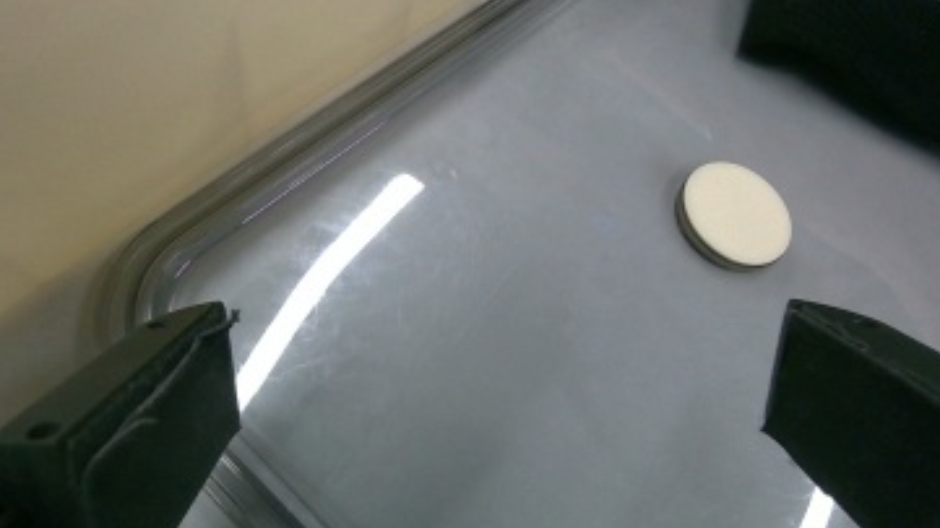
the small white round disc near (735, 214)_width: 1.3in
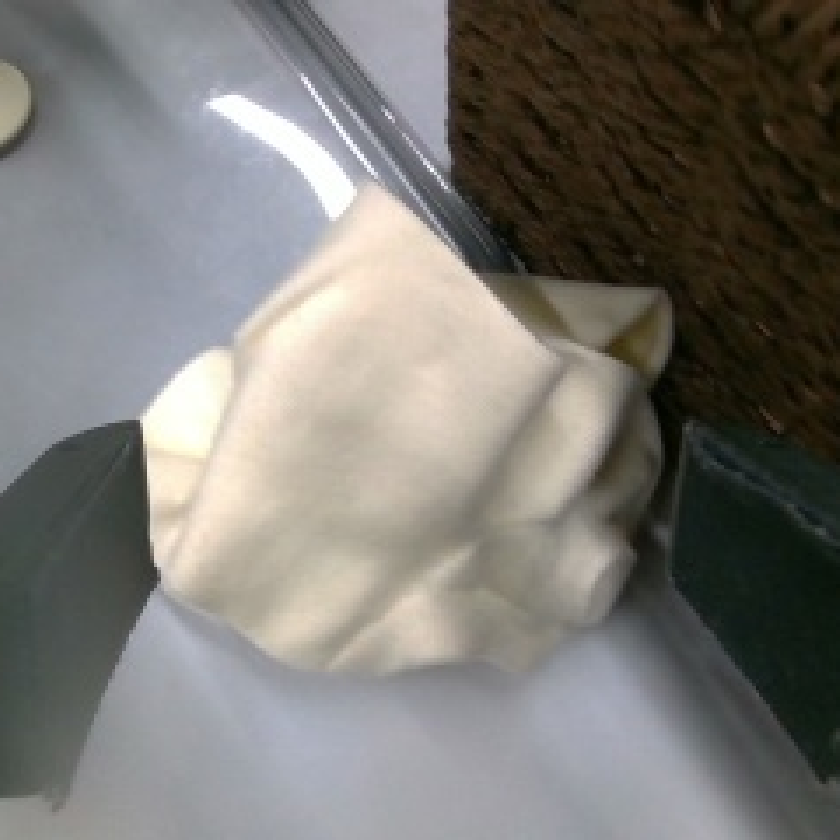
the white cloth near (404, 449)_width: 4.1in
